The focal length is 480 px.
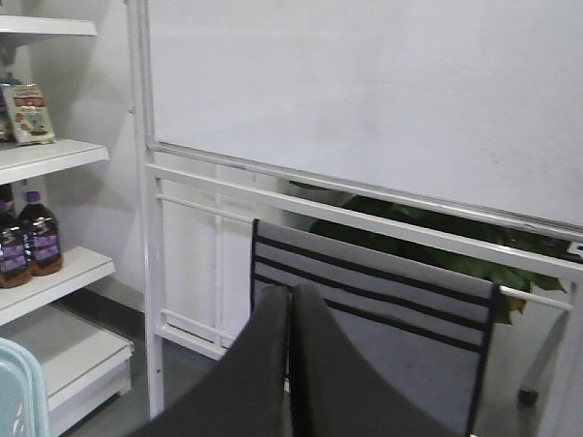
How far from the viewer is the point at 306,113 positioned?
2.418 feet

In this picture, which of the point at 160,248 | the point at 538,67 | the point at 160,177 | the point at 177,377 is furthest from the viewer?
the point at 177,377

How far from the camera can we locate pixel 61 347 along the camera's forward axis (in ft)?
4.505

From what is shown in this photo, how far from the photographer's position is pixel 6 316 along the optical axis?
1.081m

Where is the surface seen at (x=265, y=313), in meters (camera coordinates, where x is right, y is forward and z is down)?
(-0.005, 0.100, 0.020)

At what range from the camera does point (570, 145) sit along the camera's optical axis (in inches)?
24.72

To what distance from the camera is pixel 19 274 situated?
1151 mm

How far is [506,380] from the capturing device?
1.568 m

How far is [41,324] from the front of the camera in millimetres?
1464

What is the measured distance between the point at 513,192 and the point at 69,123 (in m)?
1.371

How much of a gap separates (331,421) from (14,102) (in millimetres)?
1344

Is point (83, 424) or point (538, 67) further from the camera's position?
point (83, 424)

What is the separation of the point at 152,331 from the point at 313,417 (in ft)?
3.601

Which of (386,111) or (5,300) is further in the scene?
(5,300)

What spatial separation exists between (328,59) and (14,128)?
872 mm

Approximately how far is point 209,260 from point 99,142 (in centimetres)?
51.9

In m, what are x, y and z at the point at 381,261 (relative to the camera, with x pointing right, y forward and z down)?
(0.139, 0.745, 0.067)

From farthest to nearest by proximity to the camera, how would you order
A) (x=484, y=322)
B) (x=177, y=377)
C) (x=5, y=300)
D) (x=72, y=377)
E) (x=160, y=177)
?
(x=177, y=377)
(x=72, y=377)
(x=5, y=300)
(x=160, y=177)
(x=484, y=322)

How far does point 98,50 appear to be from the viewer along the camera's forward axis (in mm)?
1377

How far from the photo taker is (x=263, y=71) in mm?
752

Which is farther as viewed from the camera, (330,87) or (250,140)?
(250,140)

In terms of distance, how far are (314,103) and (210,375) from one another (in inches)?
26.70

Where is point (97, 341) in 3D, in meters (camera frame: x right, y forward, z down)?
(-0.563, 1.407, 0.357)
